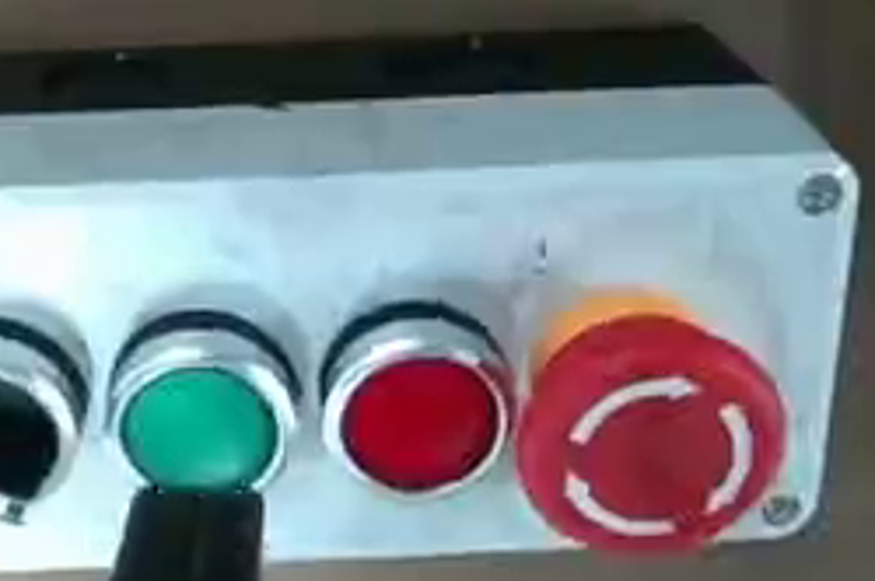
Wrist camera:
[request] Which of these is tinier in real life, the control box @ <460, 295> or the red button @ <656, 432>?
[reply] the red button
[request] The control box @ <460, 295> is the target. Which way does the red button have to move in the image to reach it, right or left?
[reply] left
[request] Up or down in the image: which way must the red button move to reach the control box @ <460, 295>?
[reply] up
